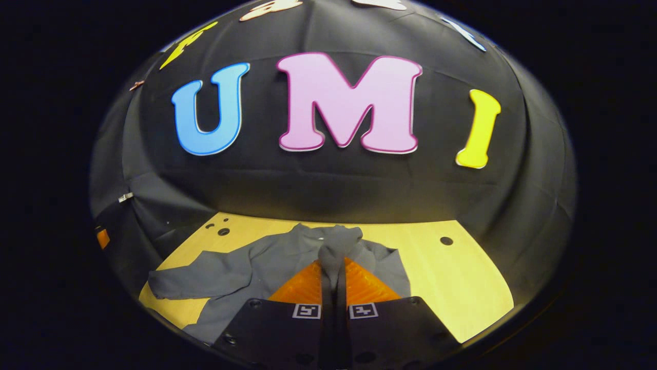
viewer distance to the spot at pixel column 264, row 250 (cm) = 45.5
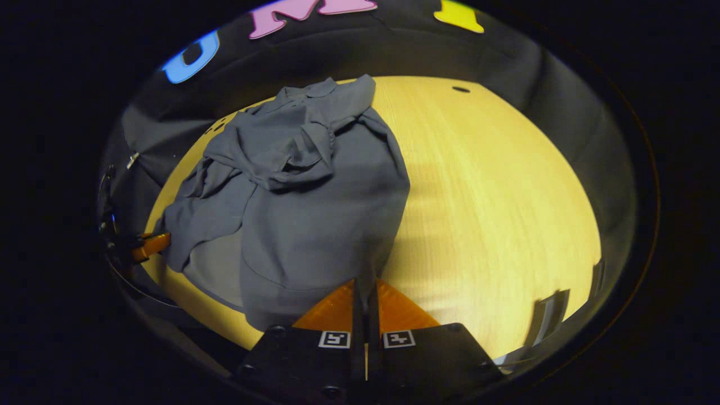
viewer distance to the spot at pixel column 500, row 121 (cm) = 23.0
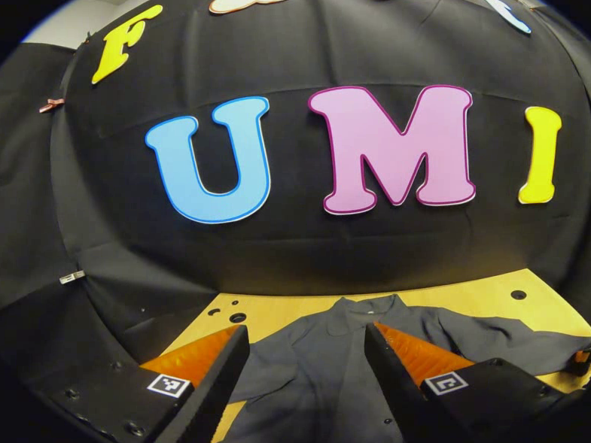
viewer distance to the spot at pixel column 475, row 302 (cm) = 47.8
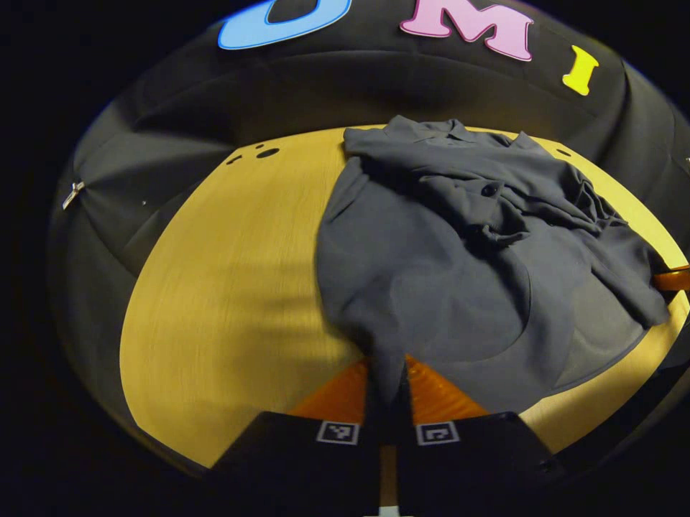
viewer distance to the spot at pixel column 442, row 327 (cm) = 13.9
